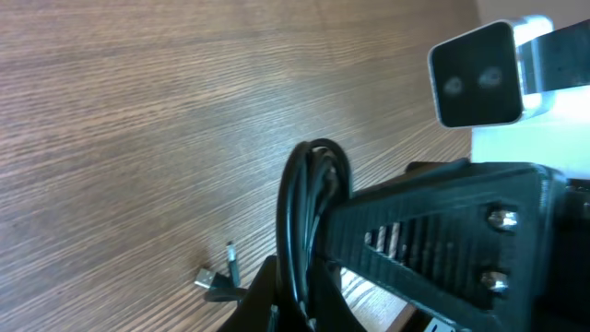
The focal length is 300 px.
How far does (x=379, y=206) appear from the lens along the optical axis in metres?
0.10

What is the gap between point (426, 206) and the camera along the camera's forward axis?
97 millimetres

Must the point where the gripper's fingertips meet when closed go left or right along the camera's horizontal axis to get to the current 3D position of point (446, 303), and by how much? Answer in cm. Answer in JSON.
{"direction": "right", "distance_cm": 5.1}

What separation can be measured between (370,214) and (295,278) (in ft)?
0.11

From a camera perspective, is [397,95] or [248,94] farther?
[397,95]

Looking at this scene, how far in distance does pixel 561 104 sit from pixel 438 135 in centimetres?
38.9

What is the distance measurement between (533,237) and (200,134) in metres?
0.22

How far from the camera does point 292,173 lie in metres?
0.09

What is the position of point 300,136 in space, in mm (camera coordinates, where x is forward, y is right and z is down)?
(309, 5, -31)

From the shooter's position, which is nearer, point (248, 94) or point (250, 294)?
point (250, 294)

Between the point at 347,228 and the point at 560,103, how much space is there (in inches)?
3.78

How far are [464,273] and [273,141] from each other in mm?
214

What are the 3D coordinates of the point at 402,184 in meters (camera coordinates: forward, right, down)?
(0.103, 0.037, 0.006)

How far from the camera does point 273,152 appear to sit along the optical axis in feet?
0.95

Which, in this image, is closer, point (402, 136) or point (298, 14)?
point (298, 14)

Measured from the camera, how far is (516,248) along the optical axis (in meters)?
0.10

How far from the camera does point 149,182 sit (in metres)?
0.22

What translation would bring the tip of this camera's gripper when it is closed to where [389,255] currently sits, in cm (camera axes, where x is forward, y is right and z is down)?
(0.3, 3.2, -0.4)

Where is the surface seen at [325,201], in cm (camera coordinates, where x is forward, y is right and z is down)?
(9.7, 1.0, 1.1)

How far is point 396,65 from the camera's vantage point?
422 millimetres

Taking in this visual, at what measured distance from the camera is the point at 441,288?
0.10 metres

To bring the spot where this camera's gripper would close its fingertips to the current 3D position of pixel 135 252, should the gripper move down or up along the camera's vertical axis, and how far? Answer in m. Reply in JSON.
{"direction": "down", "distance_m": 0.028}

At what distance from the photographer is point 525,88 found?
0.11 meters

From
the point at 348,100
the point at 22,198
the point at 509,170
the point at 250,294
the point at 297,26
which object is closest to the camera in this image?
the point at 250,294

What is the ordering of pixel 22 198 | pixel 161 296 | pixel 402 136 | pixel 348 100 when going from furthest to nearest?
pixel 402 136 → pixel 348 100 → pixel 161 296 → pixel 22 198

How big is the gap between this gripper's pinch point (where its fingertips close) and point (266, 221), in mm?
187

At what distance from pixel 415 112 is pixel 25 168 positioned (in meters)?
0.44
